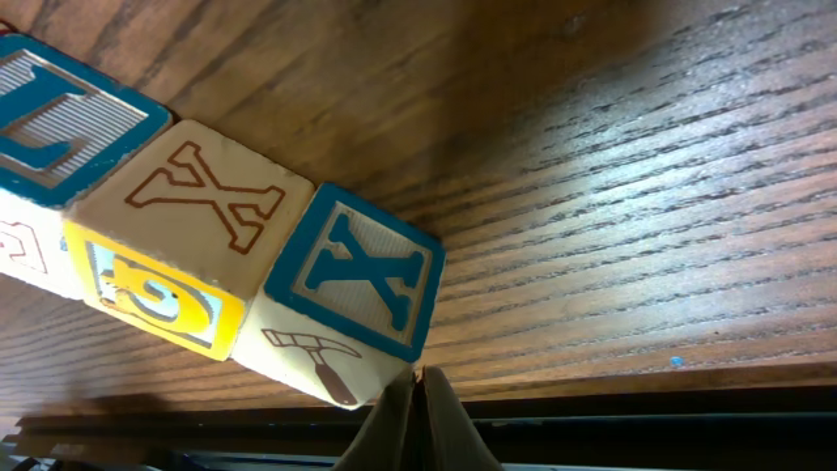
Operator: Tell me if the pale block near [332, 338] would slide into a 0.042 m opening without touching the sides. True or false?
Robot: True
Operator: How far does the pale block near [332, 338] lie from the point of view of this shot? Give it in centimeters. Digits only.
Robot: 7.4
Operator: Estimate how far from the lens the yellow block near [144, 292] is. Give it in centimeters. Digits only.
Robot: 7.4
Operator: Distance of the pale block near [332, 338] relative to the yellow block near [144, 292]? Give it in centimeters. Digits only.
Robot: 3.4
